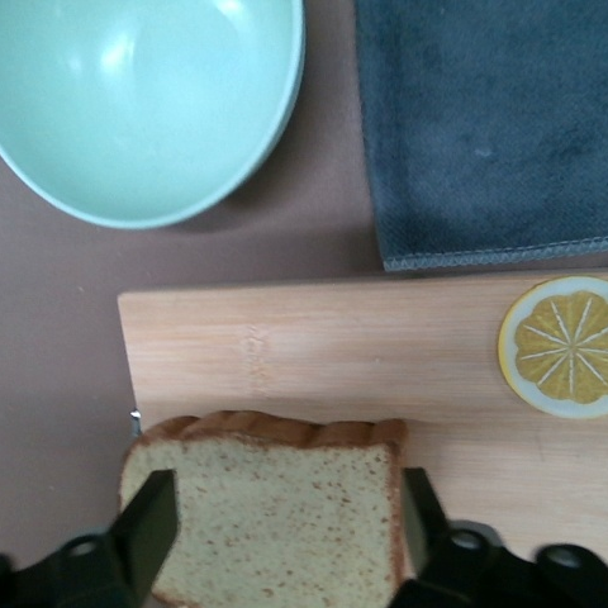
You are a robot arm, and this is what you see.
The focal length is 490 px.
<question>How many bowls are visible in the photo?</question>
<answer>One bowl.</answer>
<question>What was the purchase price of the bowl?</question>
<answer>The photo cannot show that.</answer>
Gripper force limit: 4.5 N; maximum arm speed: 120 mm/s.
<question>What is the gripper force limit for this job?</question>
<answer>4.5 N.</answer>
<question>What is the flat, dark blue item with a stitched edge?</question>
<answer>It appears to be a cloth or towel.</answer>
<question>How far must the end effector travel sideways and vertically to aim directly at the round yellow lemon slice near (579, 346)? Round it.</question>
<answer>Right: 4 in, up: 2 in.</answer>
